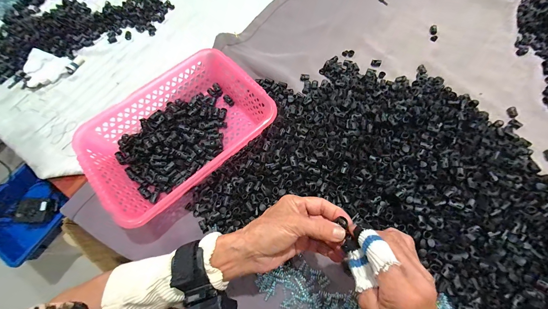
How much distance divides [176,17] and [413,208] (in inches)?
28.15

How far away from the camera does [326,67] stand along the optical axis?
51.3 cm

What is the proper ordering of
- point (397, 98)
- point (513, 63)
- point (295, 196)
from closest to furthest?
point (295, 196) → point (397, 98) → point (513, 63)

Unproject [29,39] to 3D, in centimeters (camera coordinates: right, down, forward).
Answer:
(-62.5, -29.4, 59.0)

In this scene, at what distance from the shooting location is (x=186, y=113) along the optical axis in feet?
1.525

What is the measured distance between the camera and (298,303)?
0.350 meters

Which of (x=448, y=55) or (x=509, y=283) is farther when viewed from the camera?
(x=448, y=55)

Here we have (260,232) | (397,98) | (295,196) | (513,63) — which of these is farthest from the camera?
(513,63)

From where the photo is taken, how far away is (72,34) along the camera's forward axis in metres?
0.583

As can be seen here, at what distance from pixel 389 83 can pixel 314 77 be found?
159mm

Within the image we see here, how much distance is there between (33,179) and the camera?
29.84 inches

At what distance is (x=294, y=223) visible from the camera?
9.43 inches

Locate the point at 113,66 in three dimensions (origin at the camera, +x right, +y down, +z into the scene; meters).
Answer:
(-0.385, -0.211, 0.556)

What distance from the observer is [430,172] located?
390 millimetres

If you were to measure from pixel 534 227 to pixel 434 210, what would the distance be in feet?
0.483

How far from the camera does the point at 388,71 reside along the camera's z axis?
1.681 feet

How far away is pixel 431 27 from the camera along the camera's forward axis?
1.822 ft

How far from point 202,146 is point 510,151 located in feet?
1.798

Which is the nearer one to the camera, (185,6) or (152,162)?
(152,162)

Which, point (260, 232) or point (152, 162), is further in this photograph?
point (152, 162)

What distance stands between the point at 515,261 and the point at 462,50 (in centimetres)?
43.2

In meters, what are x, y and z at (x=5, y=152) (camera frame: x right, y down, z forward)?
(-1.175, -0.007, 1.013)

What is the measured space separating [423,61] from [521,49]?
0.231 m
